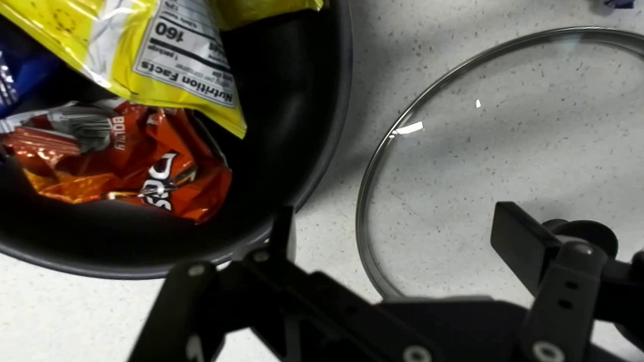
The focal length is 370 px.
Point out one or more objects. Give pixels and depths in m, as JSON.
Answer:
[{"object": "yellow packet", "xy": [176, 59], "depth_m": 0.163}]

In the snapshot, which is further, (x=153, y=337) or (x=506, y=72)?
(x=506, y=72)

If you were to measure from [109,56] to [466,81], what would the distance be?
0.212m

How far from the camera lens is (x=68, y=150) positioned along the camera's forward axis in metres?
0.197

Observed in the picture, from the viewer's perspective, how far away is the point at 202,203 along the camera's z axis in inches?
9.28

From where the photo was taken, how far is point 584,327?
0.074 meters

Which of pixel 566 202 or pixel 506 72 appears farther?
pixel 566 202

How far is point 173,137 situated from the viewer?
0.201 meters

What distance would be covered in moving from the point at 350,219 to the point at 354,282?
0.221ft

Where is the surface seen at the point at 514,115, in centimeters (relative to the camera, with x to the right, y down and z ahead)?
(13.6, -4.4, 26.5)

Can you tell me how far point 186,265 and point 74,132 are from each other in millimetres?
141

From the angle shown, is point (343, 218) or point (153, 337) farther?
point (343, 218)

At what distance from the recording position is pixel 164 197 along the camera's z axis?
0.727ft

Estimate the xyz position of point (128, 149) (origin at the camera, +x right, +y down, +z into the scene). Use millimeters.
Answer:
(-112, -16, 210)

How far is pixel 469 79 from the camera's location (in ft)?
0.828

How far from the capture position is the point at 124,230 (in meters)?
0.272

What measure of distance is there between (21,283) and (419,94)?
37.0cm

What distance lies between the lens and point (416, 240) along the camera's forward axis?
1.025 ft
